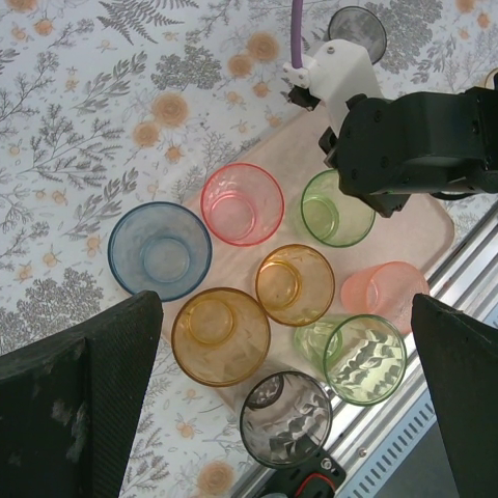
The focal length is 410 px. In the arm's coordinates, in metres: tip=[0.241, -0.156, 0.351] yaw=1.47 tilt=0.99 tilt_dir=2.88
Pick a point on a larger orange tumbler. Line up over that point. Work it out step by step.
Larger orange tumbler: pixel (220, 334)
Spot straight below the gripper: (231, 294)
Gap right in the picture ≈ -0.007 m
Gap up in the picture ≈ -0.035 m
Picture right, in the arm's axes = (cos(yaw), sin(yaw)) = (cos(1.47), sin(1.47)) = (0.101, 0.995)
Picture up, in the arm's axes = (-sin(yaw), cos(yaw)) = (-0.995, 0.101)
Move = gap right * picture right + gap up * picture up = -0.007 * (0.101, 0.995) + (-0.035) * (-0.995, 0.101) = (0.034, -0.011) m
Target = tip + move = (0.241, -0.156) + (0.034, -0.011) = (0.275, -0.167) m
Distance to move = sqrt(0.034^2 + (-0.011)^2) = 0.036 m
Lined up before moving (within 0.02 m)? 0.036 >= 0.02, so no
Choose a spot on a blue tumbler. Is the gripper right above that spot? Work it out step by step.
Blue tumbler: pixel (159, 249)
Spot straight below the gripper: (231, 294)
Gap right in the picture ≈ -0.062 m
Gap up in the picture ≈ 0.041 m
Picture right, in the arm's axes = (cos(yaw), sin(yaw)) = (cos(1.47), sin(1.47)) = (0.101, 0.995)
Picture up, in the arm's axes = (-sin(yaw), cos(yaw)) = (-0.995, 0.101)
Move = gap right * picture right + gap up * picture up = -0.062 * (0.101, 0.995) + 0.041 * (-0.995, 0.101) = (-0.047, -0.058) m
Target = tip + move = (0.241, -0.156) + (-0.047, -0.058) = (0.194, -0.214) m
Distance to move = sqrt((-0.047)^2 + (-0.058)^2) = 0.075 m
Lined up (within 0.02 m)? 0.075 >= 0.02, so no
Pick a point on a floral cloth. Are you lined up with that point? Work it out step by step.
Floral cloth: pixel (58, 125)
Spot straight below the gripper: (231, 294)
Gap right in the picture ≈ -0.184 m
Gap up in the picture ≈ 0.187 m
Picture right, in the arm's axes = (cos(yaw), sin(yaw)) = (cos(1.47), sin(1.47)) = (0.101, 0.995)
Picture up, in the arm's axes = (-sin(yaw), cos(yaw)) = (-0.995, 0.101)
Move = gap right * picture right + gap up * picture up = -0.184 * (0.101, 0.995) + 0.187 * (-0.995, 0.101) = (-0.205, -0.164) m
Target = tip + move = (0.241, -0.156) + (-0.205, -0.164) = (0.036, -0.320) m
Distance to move = sqrt((-0.205)^2 + (-0.164)^2) = 0.263 m
Lined up (within 0.02 m)? 0.263 >= 0.02, so no
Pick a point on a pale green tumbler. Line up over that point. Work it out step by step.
Pale green tumbler: pixel (365, 358)
Spot straight below the gripper: (231, 294)
Gap right in the picture ≈ 0.128 m
Gap up in the picture ≈ -0.059 m
Picture right, in the arm's axes = (cos(yaw), sin(yaw)) = (cos(1.47), sin(1.47)) = (0.101, 0.995)
Picture up, in the arm's axes = (-sin(yaw), cos(yaw)) = (-0.995, 0.101)
Move = gap right * picture right + gap up * picture up = 0.128 * (0.101, 0.995) + (-0.059) * (-0.995, 0.101) = (0.072, 0.121) m
Target = tip + move = (0.241, -0.156) + (0.072, 0.121) = (0.313, -0.035) m
Distance to move = sqrt(0.072^2 + 0.121^2) = 0.141 m
Lined up before moving (within 0.02 m)? 0.141 >= 0.02, so no
